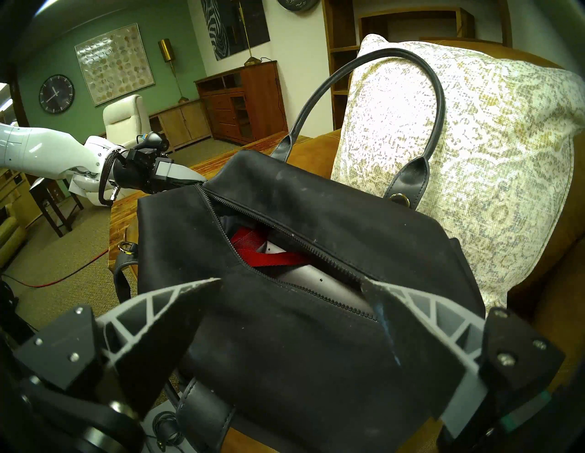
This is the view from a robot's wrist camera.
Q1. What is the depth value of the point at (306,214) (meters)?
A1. Its depth is about 0.211 m.

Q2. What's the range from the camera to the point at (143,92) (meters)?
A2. Maybe 3.362 m.

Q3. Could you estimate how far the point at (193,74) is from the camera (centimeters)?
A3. That's 362.7 cm.

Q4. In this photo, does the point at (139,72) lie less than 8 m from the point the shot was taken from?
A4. yes

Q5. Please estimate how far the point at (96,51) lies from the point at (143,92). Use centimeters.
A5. roughly 111.9 cm

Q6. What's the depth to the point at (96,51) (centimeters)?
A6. Roughly 264.1 cm.

